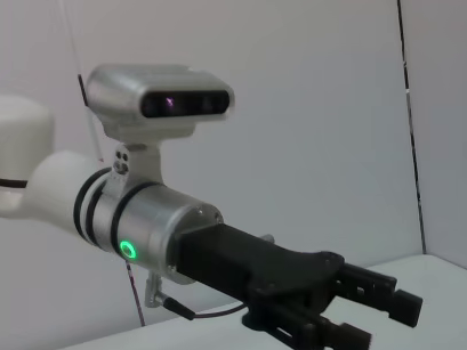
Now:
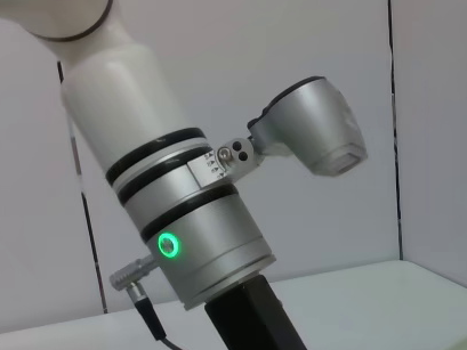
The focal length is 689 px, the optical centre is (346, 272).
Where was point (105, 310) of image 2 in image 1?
[143, 323]
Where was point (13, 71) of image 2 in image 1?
[39, 99]
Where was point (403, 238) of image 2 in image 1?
[425, 233]
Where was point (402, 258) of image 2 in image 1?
[425, 252]
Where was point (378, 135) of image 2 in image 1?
[395, 133]
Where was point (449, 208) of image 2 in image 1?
out of view
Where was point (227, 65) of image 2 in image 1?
[244, 77]
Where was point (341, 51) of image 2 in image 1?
[354, 54]
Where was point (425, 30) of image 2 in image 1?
[435, 28]
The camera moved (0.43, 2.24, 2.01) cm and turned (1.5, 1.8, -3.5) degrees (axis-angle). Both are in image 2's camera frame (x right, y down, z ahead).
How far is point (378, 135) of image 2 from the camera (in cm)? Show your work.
Match in image 1: (395, 133)
Lens distortion: small
Without the rotation = (395, 133) rotated by (-1.5, -1.8, 3.5) degrees = (381, 154)
Disparity in y = 154 - 135 = 19 px
Pixels from centre = 154 - 272 = -118 px
Depth = (focal length × move down - pixels from centre × move ahead) / disparity = (689 × 2.24 - (-118) × 2.01) / 19 = (1543.36 - (-237.18)) / 19 = 1780.54 / 19 = 93.7 cm
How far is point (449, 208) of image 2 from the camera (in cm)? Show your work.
Match in image 1: out of view, so can't triangulate
Estimated depth ≈ 84.9 cm
